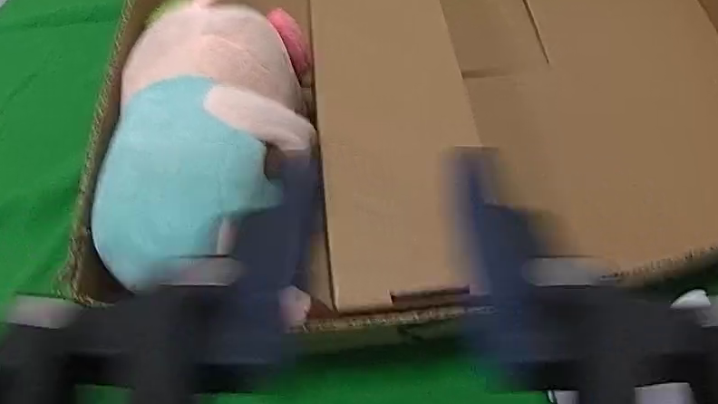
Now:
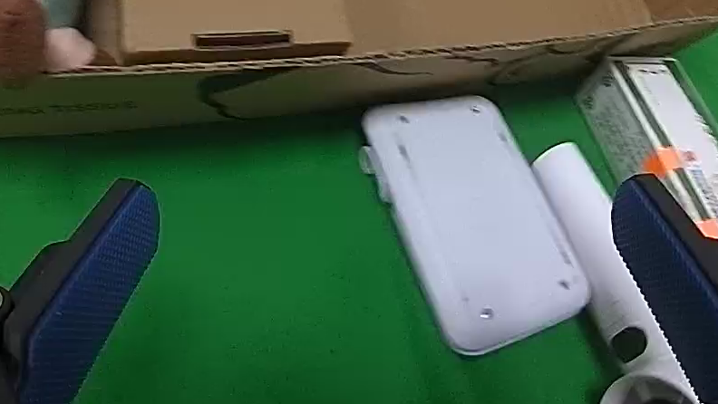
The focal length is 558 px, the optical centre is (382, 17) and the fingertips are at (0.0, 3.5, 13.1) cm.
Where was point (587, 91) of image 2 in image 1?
out of view
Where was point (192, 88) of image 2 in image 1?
[391, 329]
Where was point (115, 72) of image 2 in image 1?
[331, 327]
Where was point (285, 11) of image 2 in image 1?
[461, 265]
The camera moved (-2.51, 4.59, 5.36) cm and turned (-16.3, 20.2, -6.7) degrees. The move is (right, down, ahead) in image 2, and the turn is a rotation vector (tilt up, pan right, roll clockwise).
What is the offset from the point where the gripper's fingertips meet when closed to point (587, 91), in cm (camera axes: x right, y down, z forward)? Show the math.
Same point in image 1: out of view, so can't triangulate
Depth ≈ 29.8 cm
Right of the camera ≈ 11.6 cm
Down from the camera ≈ 4.2 cm
Offset = (right, down, depth) − fingertips = (11.6, 4.2, 29.8) − (0.0, 3.5, 13.1) = (11.6, 0.7, 16.7) cm
If I closed now, would that point be between the fingertips? no
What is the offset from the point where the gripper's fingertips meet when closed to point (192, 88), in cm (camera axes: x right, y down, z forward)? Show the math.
Same point in image 1: (391, 329)
Lens distortion: too large to triangulate
Depth ≈ 19.1 cm
Right of the camera ≈ -6.8 cm
Down from the camera ≈ 2.5 cm
Offset = (right, down, depth) − fingertips = (-6.8, 2.5, 19.1) − (0.0, 3.5, 13.1) = (-6.8, -1.0, 6.0) cm
If I closed now, would that point be between the fingertips? no
